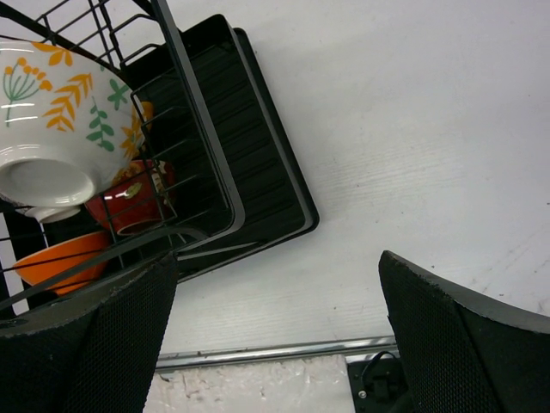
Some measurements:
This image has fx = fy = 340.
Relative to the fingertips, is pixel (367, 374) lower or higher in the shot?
Lower.

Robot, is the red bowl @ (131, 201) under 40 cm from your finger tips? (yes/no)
Yes.

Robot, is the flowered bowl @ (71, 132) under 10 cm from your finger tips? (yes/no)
No.

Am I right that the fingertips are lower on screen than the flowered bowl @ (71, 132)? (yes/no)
Yes.

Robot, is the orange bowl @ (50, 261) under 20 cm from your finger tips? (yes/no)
No.

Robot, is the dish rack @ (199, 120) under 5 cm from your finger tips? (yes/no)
No.

